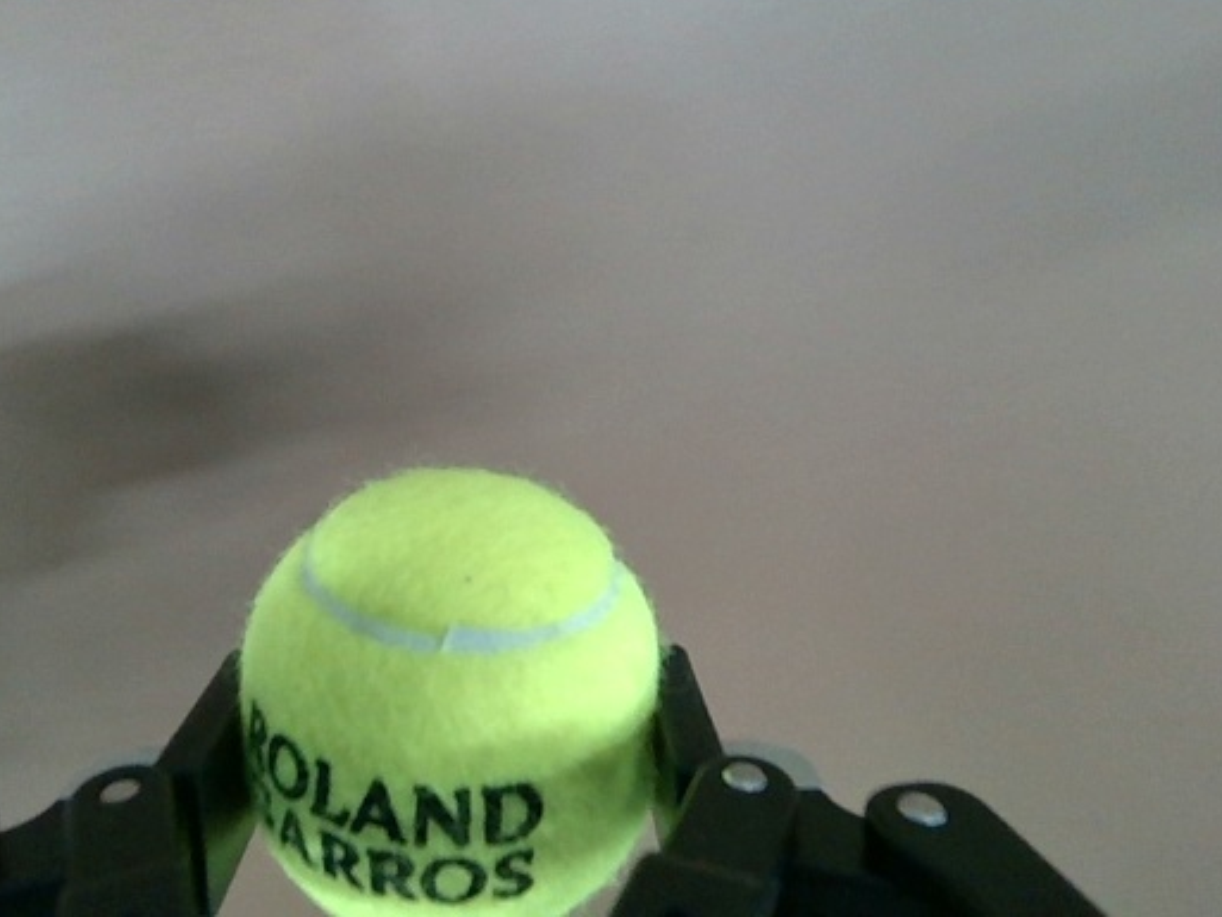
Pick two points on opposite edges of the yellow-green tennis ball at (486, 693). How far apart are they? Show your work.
Physical size ≈ 6.0 cm
Edges: (241, 693), (656, 693)
Apparent size = 656 - 241 = 415 px
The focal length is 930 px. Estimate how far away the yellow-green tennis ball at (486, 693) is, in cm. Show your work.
Depth = focal length · physical size / apparent size = 930 · 6.0 / 415 = 13.4 cm
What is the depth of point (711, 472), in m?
0.467
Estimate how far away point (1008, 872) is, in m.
0.093
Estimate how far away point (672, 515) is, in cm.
47.7
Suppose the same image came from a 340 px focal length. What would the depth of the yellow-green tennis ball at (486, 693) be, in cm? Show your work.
Depth = focal length · physical size / apparent size = 340 · 6.0 / 415 = 4.9 cm
